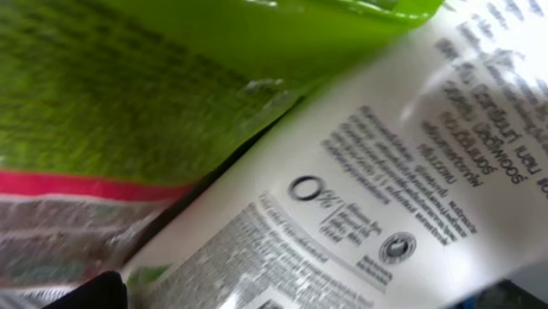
The camera sees point (407, 258) at a depth of 66 mm.
The distance between the lens and point (534, 209) is 62 mm.
Point (473, 177) and point (90, 137) are 62 mm apart.
Point (90, 137) lies at roughly 64 mm from the camera.
Measured in 3D, the distance from point (534, 209) to point (313, 254) is 38 mm.
The z-distance from the camera to point (317, 190) is 62 mm.
